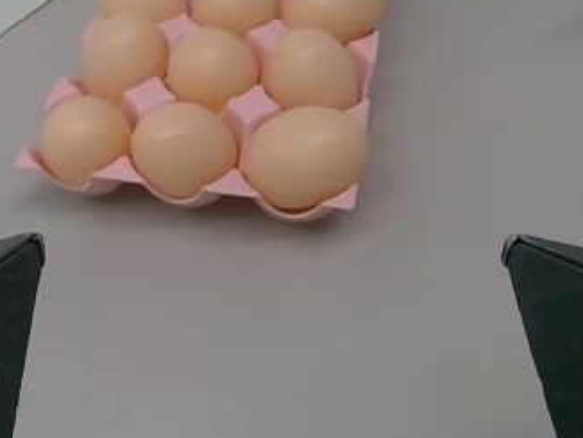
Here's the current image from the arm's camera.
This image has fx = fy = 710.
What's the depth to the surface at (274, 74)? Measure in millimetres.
288 mm, roughly.
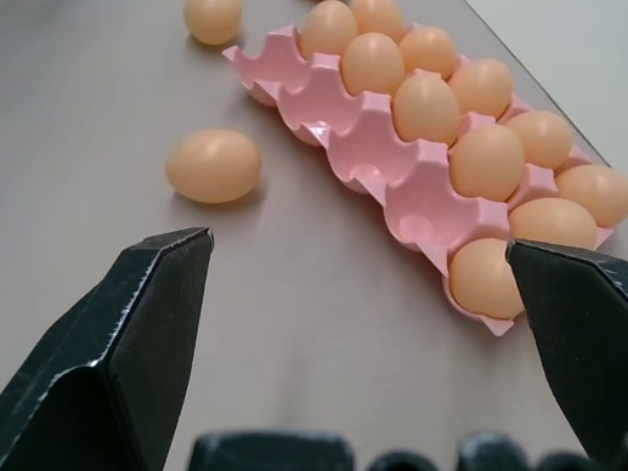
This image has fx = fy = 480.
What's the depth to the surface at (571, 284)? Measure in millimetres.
78 mm, roughly.
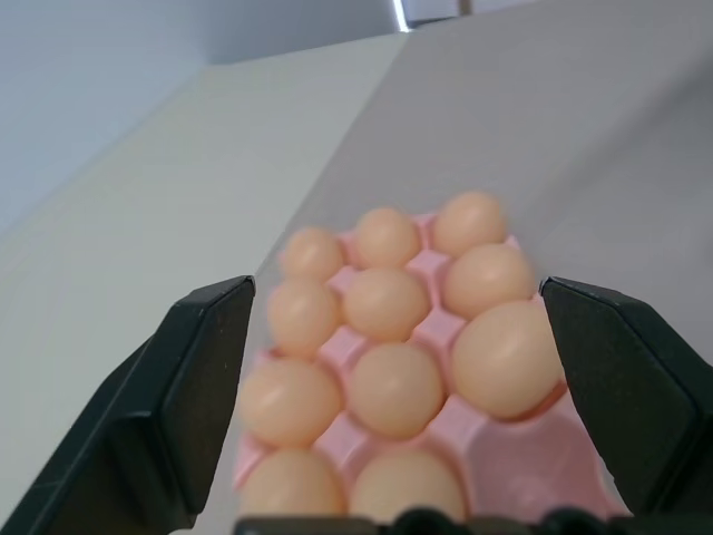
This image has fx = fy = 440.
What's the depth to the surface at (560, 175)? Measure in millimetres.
291 mm, roughly.
